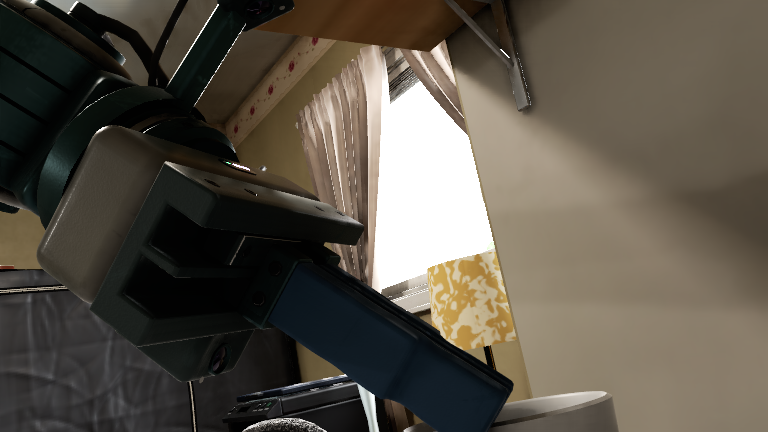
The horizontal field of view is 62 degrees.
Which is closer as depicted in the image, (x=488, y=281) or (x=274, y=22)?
(x=274, y=22)

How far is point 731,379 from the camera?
16.29 inches

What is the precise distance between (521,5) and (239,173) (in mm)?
404

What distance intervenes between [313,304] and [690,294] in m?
0.330

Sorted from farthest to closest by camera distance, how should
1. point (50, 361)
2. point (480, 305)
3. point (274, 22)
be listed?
point (50, 361) → point (480, 305) → point (274, 22)

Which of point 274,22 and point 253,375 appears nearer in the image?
point 274,22

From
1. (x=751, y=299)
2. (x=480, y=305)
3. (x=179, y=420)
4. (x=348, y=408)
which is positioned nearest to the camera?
(x=751, y=299)

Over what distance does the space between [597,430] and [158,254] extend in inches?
5.47

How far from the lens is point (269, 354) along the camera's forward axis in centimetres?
269.1

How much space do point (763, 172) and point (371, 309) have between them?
312mm

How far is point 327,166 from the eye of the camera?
2.393 metres

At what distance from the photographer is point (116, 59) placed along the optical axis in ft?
0.870

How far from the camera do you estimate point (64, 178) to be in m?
0.209

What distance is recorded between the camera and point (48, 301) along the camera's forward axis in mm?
2306

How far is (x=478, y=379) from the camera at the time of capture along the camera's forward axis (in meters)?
0.184

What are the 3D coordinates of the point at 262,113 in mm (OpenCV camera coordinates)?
(-564, -476, 2996)

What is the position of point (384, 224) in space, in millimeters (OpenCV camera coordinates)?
(2, 28, 2108)

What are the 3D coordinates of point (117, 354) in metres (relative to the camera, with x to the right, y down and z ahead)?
(-0.982, 0.511, 2.378)

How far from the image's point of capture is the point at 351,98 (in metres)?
2.210

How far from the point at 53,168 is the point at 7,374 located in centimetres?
235.5

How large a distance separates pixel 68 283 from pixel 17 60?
0.331 feet

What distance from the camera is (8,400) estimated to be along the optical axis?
216.4 cm

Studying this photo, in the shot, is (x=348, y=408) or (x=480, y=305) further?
(x=348, y=408)
